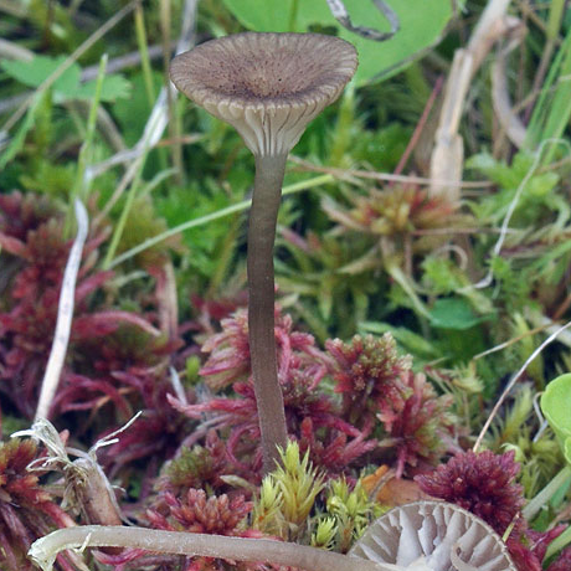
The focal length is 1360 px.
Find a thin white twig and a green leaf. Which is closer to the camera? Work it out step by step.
Thin white twig: pixel (65, 312), depth ≈ 14.5 cm
Green leaf: pixel (65, 80), depth ≈ 16.7 cm
Comparison: 14.5 < 16.7
Closer: thin white twig
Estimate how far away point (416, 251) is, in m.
0.16
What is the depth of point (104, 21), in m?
0.18
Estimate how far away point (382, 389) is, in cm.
13.6
